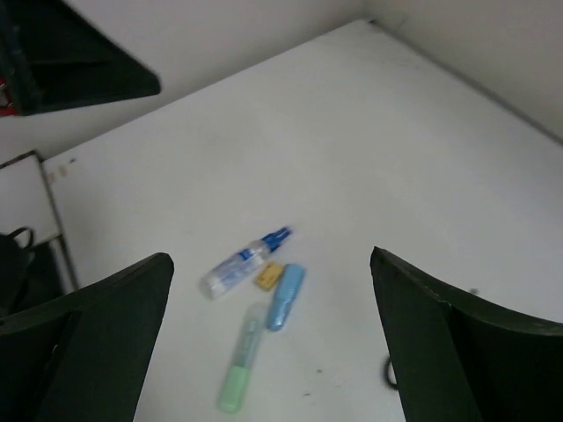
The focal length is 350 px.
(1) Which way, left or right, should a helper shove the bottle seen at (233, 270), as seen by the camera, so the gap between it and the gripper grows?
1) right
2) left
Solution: 2)
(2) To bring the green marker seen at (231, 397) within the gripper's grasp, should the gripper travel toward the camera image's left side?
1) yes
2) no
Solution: 1)
